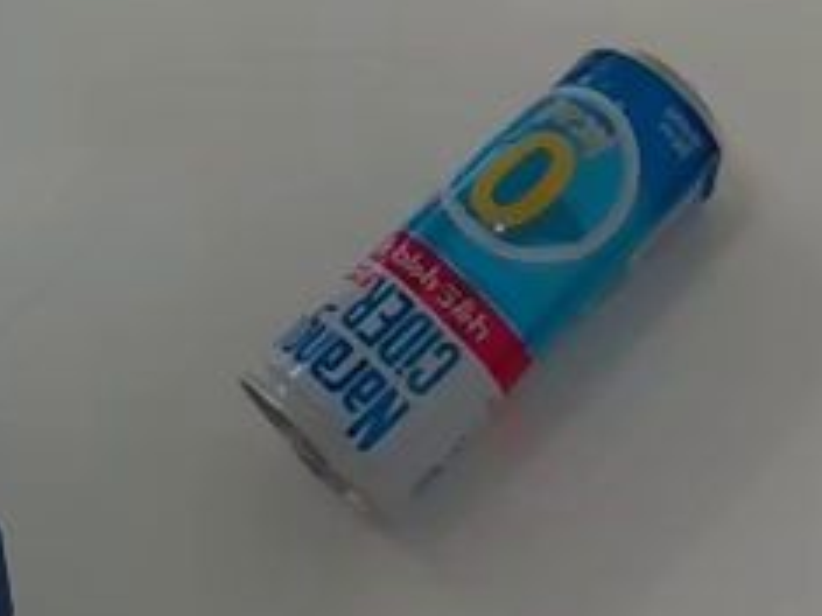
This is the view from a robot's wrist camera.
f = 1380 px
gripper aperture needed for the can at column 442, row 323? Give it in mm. Best guess: 47 mm.
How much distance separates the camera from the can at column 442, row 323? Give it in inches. Estimated at 13.0 in.
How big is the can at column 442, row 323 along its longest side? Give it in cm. Best guess, 13.4 cm.
